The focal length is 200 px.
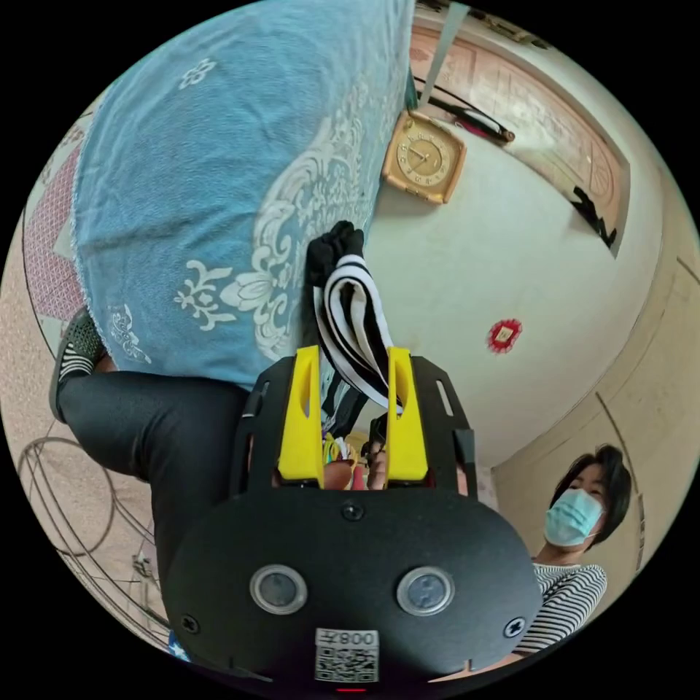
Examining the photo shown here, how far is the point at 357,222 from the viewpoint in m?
0.705

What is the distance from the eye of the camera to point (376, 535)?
0.042m

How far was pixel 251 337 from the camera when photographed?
278mm

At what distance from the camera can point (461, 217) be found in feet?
3.533

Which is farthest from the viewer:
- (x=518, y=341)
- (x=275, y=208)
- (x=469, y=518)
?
(x=518, y=341)

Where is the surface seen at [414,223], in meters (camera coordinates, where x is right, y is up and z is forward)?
(0.405, 0.907, 1.181)

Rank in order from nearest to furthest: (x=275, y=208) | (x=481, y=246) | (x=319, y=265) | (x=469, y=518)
(x=469, y=518) < (x=275, y=208) < (x=319, y=265) < (x=481, y=246)

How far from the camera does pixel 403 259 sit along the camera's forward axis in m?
1.360

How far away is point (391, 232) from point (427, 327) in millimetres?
825

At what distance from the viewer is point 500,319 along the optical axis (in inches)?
58.85

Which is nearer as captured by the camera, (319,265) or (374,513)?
(374,513)

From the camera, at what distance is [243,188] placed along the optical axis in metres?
0.139

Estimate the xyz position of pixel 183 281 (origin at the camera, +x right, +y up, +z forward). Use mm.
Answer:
(-202, 89, 181)

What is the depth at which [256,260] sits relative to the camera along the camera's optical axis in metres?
0.212

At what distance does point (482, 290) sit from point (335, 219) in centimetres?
144.5

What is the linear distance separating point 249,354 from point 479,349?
6.448 ft

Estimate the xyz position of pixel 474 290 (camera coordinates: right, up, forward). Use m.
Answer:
(0.934, 0.523, 1.393)

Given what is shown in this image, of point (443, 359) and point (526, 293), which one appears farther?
point (443, 359)

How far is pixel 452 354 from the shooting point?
182.0 cm

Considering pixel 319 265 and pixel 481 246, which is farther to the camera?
pixel 481 246

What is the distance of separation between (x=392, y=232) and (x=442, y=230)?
35.0 centimetres

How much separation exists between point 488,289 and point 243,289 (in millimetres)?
1705

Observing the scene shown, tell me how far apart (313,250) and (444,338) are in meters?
1.661
